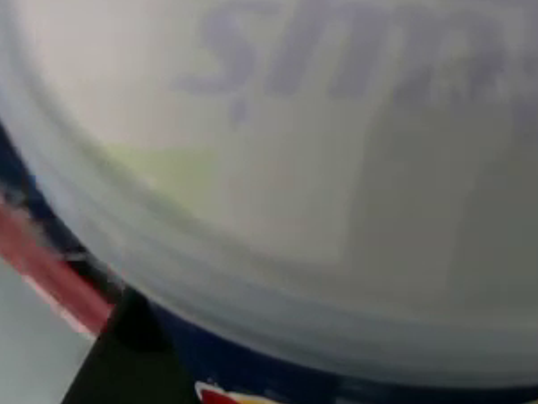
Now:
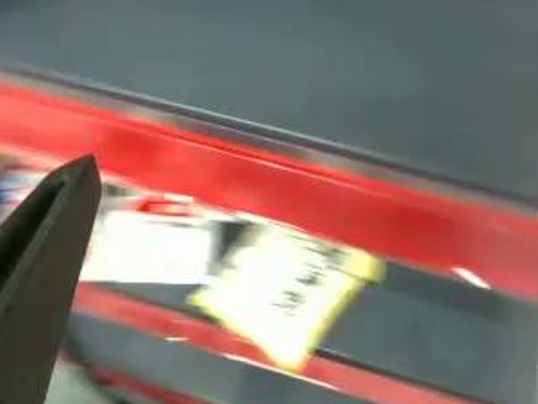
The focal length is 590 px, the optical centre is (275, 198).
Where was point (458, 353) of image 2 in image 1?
out of view
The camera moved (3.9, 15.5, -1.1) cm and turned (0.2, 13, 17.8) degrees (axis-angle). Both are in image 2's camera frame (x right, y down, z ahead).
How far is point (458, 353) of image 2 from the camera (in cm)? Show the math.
In image 1: out of view, so can't triangulate
Depth ≈ 61.6 cm
